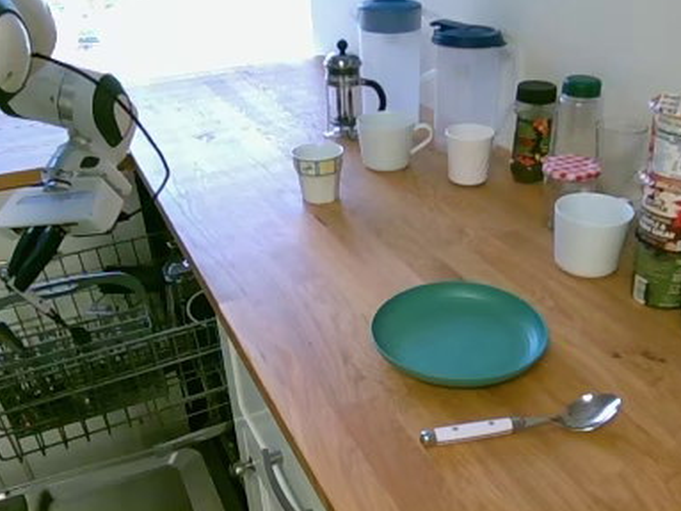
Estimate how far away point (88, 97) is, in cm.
94.9
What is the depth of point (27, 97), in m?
0.950
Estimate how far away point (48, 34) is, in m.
0.758
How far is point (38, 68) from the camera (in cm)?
77.2
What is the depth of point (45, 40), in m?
0.753
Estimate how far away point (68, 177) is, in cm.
99.4
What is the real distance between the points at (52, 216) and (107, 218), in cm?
7.9
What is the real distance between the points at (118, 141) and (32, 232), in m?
0.177
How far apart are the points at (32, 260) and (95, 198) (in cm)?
12.0
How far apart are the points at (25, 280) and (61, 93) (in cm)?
25.9
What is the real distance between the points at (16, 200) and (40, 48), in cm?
35.2
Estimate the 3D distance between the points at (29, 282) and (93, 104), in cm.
25.9
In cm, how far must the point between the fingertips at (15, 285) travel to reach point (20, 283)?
1.1
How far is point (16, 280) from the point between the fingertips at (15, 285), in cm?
1.4
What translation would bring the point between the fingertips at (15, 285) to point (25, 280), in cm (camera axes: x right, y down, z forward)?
1.4, -0.7, 0.1
